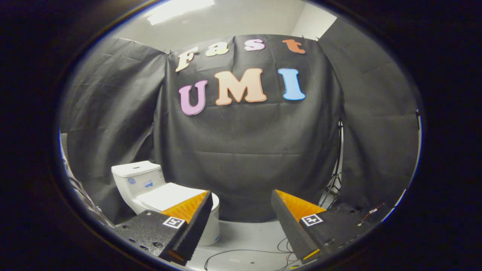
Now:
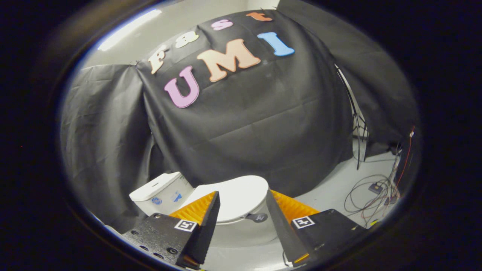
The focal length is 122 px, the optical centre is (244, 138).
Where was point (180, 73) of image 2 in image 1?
[196, 84]
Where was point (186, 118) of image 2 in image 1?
[185, 124]
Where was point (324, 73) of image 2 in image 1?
[321, 127]
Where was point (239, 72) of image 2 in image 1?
[242, 103]
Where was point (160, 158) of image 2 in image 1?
[150, 147]
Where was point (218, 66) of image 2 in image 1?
[227, 91]
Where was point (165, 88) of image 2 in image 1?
[180, 90]
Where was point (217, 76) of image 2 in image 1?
[223, 101]
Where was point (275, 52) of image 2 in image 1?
[285, 94]
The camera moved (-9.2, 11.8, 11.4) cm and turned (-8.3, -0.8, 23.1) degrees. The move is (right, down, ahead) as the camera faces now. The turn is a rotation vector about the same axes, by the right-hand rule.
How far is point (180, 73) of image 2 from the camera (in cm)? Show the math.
In image 1: (196, 84)
Lens distortion: too large to triangulate
Estimated depth ~ 71.4 cm
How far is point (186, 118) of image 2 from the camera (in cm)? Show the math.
In image 1: (185, 124)
Lens distortion: too large to triangulate
Estimated depth ~ 79.4 cm
